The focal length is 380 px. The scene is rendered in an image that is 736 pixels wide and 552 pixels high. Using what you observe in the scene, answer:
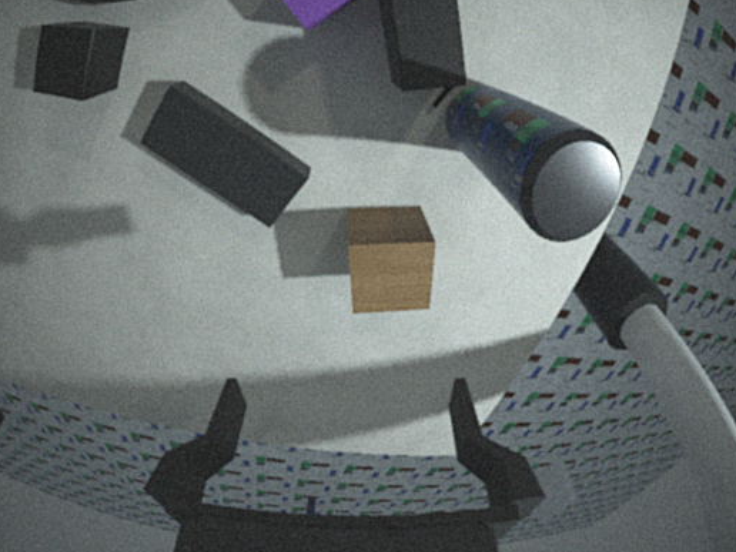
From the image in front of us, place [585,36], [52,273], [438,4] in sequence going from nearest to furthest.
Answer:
[438,4] < [585,36] < [52,273]

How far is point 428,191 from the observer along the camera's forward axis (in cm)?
28.2

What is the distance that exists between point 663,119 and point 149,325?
1.593 metres

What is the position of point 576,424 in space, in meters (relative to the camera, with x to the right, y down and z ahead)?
(1.372, 0.953, 2.106)

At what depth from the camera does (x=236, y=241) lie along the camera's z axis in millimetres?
296

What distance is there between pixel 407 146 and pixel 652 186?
143.7 cm

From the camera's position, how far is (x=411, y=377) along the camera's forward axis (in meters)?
0.403

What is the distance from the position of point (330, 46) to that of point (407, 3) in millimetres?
73

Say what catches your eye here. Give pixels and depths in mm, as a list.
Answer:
- cube [390,258]: 247 mm
- block [224,153]: 230 mm
- bolt [441,96]: 235 mm
- can [537,161]: 135 mm

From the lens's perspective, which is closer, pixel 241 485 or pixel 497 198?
pixel 497 198

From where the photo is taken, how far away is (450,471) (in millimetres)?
2296

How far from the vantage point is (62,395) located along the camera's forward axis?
0.411m

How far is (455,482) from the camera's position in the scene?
242.4 centimetres

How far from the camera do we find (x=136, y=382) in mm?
393

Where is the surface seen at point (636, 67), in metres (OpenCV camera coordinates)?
(0.215, -0.168, 0.221)

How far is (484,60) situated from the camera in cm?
22.5

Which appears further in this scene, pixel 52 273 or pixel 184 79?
pixel 52 273

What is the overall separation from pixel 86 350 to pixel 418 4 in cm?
46.7
